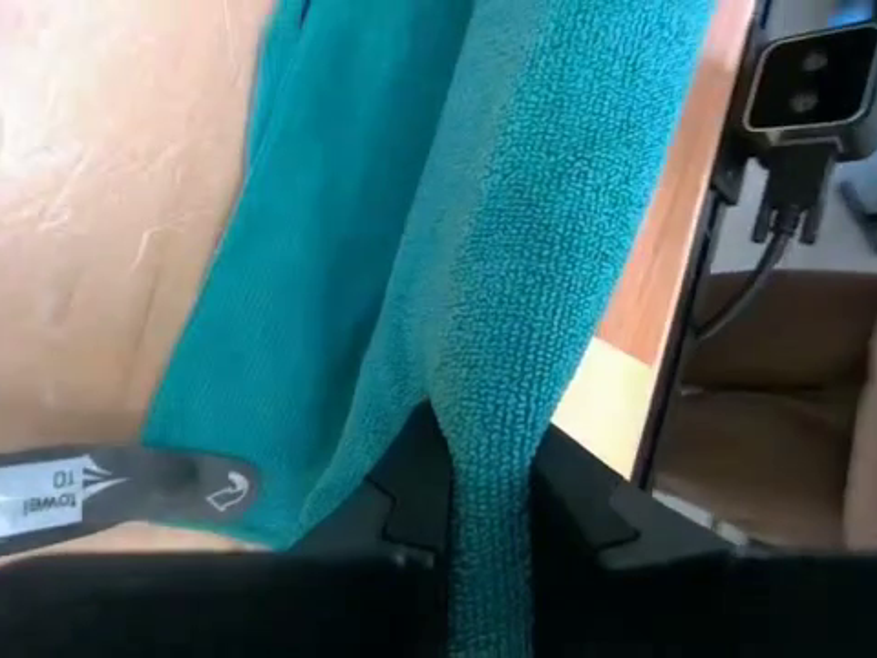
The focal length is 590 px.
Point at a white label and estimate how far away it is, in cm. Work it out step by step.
Pixel: (35, 490)
Edges: (29, 465), (37, 529)
Size in the image = √((37 − 29)² + (529 − 465)²) = 64 px
True size ≈ 1.3 cm
Distance from the camera = focal length × true size / size in the image = 590 × 1.3 / 64 = 12.0 cm
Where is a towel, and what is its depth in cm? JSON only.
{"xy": [468, 264], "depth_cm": 9.4}
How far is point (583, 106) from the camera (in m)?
0.093
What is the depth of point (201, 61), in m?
0.129
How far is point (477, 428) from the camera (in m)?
0.087
